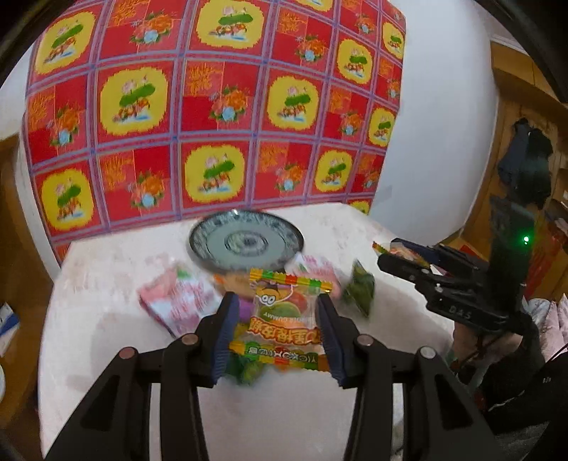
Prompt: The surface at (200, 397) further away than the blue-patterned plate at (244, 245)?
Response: no

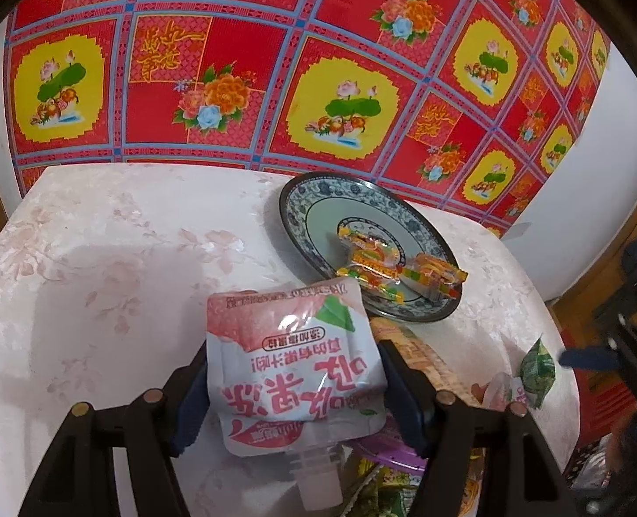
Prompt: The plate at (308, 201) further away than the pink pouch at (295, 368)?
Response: yes

